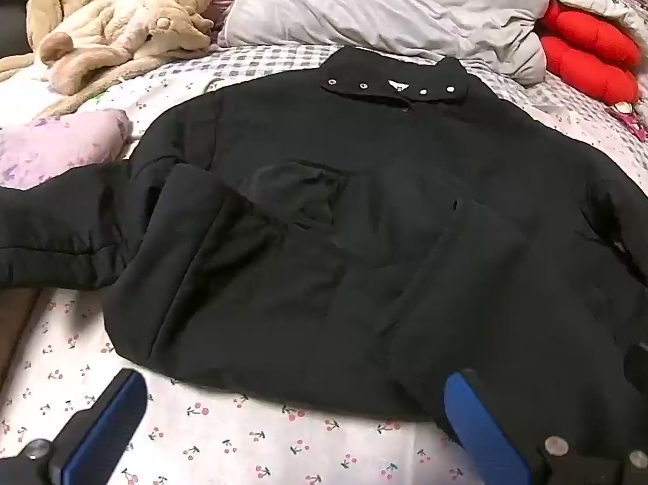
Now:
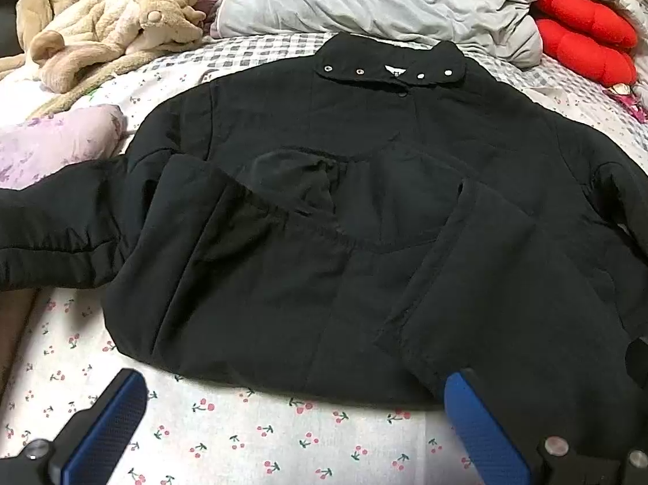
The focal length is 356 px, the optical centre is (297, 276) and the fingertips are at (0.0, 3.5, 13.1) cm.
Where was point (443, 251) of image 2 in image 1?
[434, 267]
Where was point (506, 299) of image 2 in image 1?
[495, 315]
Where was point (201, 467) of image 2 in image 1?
[194, 469]
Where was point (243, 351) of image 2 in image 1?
[238, 358]
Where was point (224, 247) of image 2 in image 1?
[224, 256]
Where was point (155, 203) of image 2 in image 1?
[158, 211]
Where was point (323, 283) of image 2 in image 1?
[318, 294]
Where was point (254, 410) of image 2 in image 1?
[247, 416]
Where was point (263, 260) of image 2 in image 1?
[261, 271]
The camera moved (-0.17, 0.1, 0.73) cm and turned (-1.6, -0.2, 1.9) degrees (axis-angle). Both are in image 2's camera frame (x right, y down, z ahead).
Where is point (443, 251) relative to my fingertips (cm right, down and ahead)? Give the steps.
Match in image 1: (434, 267)
Lens distortion: small
With the camera's turn undone = (434, 267) rotated by (1.6, 0.2, -1.9) degrees = (435, 252)
Disparity in x = 435 − 443 = -8 px, too small to triangulate
Estimated depth ≈ 17.1 cm
Right of the camera ≈ 7.5 cm
Down from the camera ≈ -1.3 cm
From the fingertips = (right, down, depth) − fingertips = (7.5, -1.3, 17.1) − (0.0, 3.5, 13.1) = (7.5, -4.8, 4.0) cm
Would the fingertips close on that exact spot? no
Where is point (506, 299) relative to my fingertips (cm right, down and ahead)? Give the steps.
Match in image 1: (495, 315)
Lens distortion: too large to triangulate
Estimated depth ≈ 17.3 cm
Right of the camera ≈ 11.7 cm
Down from the camera ≈ 1.3 cm
From the fingertips = (right, down, depth) − fingertips = (11.7, 1.3, 17.3) − (0.0, 3.5, 13.1) = (11.7, -2.2, 4.2) cm
Would the fingertips close on that exact spot? no
